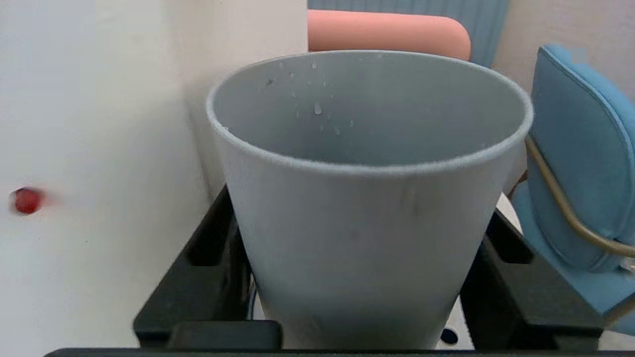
Q1. In terms of distance to the camera, which is greater: the surface at (560, 115) or the surface at (627, 187)?
A1. surface at (560, 115)

Q2. Give me the range from the camera to the surface at (620, 187). Measure in mm. Number only.
A2. 431

Q3. Find the distance between the surface at (612, 118) and the camera. Measure in mm. Number only.
A3. 422

Q4. Please report the distance between the lens and the surface at (569, 209). Measure in mm. Number only.
A4. 527

Q5. Compute the depth of the surface at (583, 131) in camera coordinates. Measure in mm. Number only.
A5. 486

